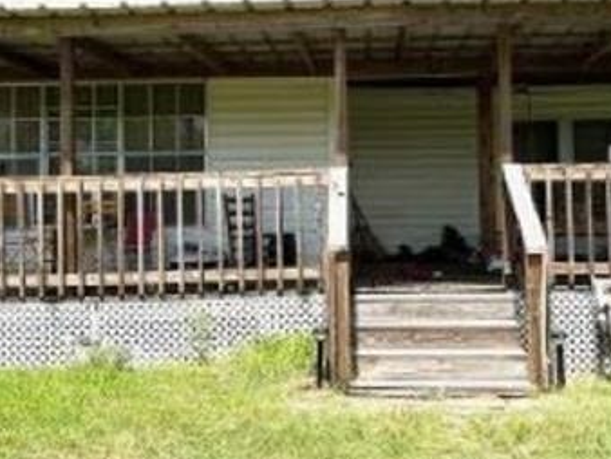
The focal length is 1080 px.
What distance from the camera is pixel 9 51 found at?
40.5ft

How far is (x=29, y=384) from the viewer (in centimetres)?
901

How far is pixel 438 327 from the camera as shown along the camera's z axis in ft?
30.3

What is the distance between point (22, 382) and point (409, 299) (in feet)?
11.2

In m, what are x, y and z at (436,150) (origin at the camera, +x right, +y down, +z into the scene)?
(1.83, -1.10, 14.99)

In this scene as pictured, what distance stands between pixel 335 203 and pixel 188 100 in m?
5.08

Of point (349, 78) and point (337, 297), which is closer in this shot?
point (337, 297)

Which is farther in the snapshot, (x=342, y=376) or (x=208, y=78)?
(x=208, y=78)

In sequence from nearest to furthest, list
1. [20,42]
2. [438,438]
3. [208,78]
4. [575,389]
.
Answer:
[438,438]
[575,389]
[20,42]
[208,78]

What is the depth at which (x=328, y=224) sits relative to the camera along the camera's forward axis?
30.7 ft

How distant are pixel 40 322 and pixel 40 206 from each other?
1060 mm

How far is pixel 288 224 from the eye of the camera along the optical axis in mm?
13685

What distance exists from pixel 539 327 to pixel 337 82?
10.8ft

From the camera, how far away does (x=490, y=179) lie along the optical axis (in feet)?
41.6

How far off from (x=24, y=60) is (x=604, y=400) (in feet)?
27.3

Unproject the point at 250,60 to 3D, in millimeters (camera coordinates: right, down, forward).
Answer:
(-673, -2070, 13246)

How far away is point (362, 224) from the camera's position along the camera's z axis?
14.4 meters

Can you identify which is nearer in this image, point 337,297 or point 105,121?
point 337,297

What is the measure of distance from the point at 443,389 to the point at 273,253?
4.01 meters

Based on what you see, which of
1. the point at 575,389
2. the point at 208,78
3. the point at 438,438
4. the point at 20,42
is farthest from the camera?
the point at 208,78

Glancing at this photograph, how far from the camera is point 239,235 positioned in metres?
10.1

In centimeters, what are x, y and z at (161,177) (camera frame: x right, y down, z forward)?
(-130, -47, 991)

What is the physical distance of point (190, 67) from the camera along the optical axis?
13.6m
